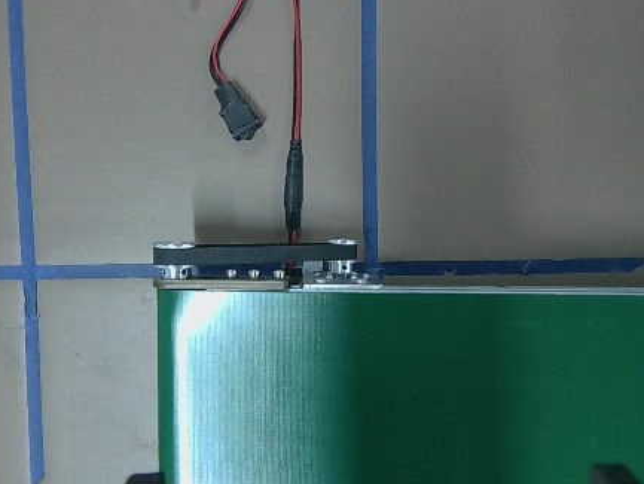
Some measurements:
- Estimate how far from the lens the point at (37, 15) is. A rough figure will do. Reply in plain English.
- I'd say 46 cm.
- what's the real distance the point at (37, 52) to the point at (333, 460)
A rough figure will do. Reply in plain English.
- I get 33 cm.
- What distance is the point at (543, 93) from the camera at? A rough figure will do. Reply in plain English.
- Close to 46 cm.
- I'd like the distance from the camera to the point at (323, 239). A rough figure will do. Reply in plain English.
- 47 cm, roughly.
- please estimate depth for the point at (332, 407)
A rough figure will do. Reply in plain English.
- The point at (332, 407) sits about 41 cm away.
